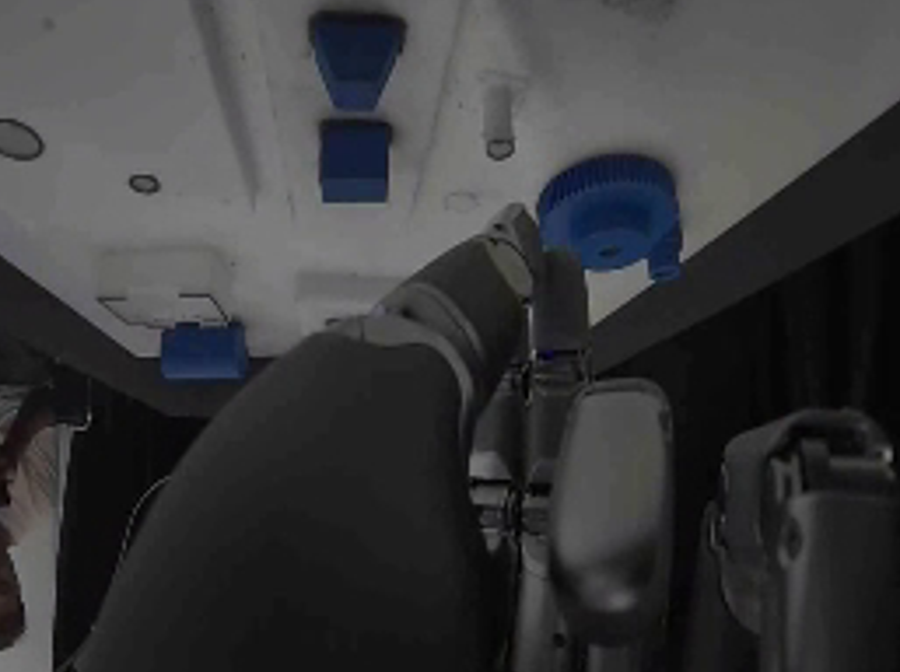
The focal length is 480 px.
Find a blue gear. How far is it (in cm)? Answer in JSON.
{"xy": [607, 211], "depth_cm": 17.2}
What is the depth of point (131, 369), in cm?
43.7
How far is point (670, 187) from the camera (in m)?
0.166
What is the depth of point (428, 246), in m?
0.232
